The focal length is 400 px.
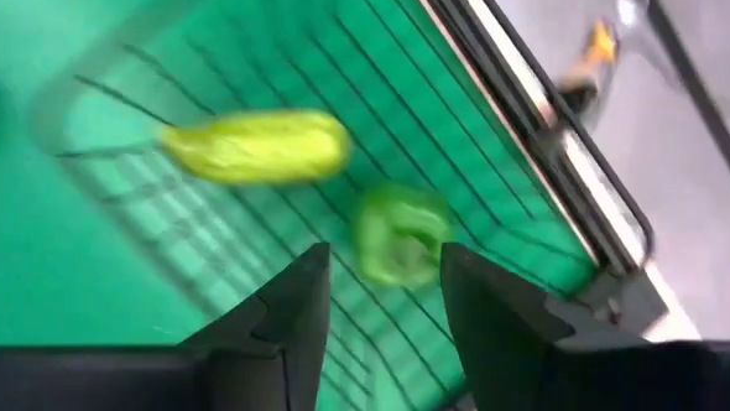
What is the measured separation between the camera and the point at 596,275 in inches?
15.35

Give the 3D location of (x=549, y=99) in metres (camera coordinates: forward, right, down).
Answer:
(0.353, 0.161, -0.093)

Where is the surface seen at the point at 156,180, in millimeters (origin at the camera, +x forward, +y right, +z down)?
(306, -160, -20)

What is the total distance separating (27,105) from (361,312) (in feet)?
0.979

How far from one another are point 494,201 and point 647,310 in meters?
0.188

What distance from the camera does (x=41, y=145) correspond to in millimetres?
288

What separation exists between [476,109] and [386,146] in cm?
8.8

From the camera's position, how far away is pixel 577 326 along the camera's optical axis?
6.4 centimetres

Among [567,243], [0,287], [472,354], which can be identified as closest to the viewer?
[472,354]

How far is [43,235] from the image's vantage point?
293mm

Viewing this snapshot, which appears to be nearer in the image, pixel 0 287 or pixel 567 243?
pixel 0 287

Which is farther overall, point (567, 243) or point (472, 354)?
point (567, 243)

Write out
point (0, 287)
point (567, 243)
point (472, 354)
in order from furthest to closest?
1. point (567, 243)
2. point (0, 287)
3. point (472, 354)

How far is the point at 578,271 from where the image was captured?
387 mm

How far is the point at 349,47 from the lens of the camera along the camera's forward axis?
0.329 meters

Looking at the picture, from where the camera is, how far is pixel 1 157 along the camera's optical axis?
284 mm

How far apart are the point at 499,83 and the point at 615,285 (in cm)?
22.2

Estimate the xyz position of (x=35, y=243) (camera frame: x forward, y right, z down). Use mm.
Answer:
(292, -244, 28)

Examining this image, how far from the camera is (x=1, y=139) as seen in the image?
283 millimetres

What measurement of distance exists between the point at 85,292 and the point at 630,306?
1.548 feet

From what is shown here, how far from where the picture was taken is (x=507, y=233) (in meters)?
0.370

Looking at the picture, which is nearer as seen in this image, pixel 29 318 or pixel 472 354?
pixel 472 354

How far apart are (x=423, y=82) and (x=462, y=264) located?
0.917 feet
